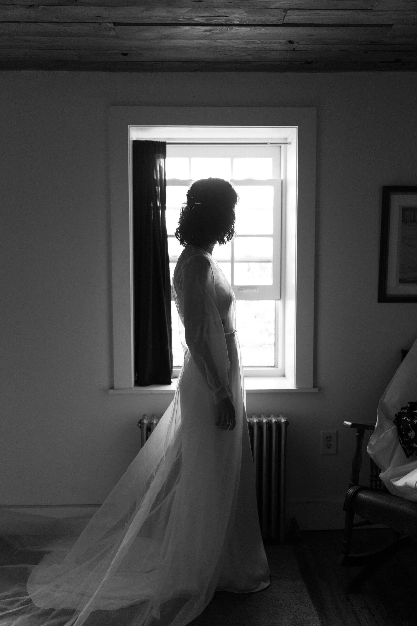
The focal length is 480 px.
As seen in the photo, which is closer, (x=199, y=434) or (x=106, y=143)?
(x=199, y=434)

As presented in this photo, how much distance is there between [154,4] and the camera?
6.22ft

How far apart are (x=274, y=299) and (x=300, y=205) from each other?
0.58 meters

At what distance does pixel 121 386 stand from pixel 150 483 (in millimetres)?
687

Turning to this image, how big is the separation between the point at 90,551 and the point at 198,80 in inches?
92.3

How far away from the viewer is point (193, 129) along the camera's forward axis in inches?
104

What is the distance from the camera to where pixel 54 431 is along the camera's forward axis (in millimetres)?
2715

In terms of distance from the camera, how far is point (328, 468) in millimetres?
2766

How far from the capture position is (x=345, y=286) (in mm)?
2707

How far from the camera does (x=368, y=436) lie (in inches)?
109

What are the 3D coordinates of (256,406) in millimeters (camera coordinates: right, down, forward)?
(274, 527, 2742)

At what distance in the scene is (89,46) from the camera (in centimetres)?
228

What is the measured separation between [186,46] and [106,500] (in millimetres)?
2109

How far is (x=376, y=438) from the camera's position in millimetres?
2408

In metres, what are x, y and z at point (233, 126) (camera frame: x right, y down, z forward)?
(0.13, -0.99, 2.58)

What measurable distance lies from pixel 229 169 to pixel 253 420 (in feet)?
4.83

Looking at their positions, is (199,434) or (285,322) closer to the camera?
(199,434)

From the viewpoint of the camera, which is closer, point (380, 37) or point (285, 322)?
point (380, 37)

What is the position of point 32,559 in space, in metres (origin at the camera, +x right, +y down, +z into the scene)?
(-0.84, 1.17, 2.30)

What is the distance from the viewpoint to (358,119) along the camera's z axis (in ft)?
8.63

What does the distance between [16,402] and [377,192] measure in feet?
7.58
